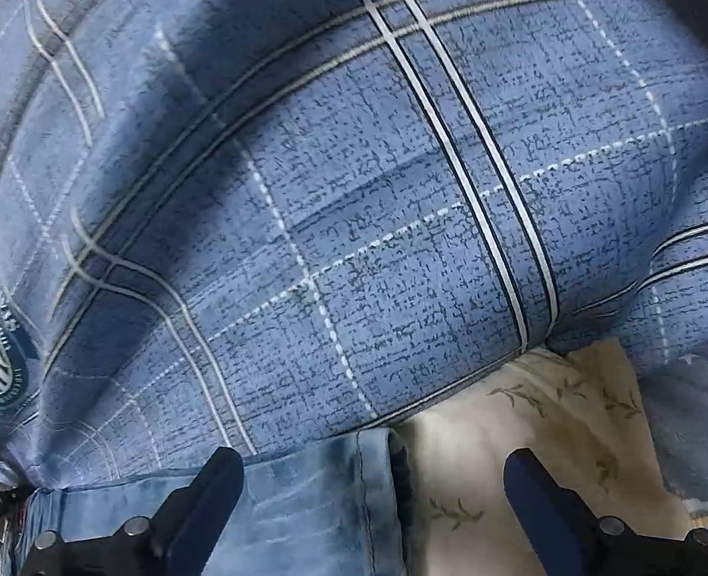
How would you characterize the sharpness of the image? The image is somewhat soft, although the fabric patterns remain discernible.
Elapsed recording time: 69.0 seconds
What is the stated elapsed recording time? The stated elapsed recording time is 69.0 seconds.
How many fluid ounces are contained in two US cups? Two US cups contain 16 US fluid ounces.
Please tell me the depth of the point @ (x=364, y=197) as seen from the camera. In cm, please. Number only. 13.3
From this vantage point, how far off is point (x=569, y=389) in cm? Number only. 12.6
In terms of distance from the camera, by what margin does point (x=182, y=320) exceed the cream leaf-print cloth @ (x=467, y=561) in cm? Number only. 6.6
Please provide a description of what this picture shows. The picture shows a close view of several fabrics, including a large blue cloth with white and dark stripes, blue denim-like material and a cream cloth with a leafy print, with two dark gripper fingers at the lower edge.
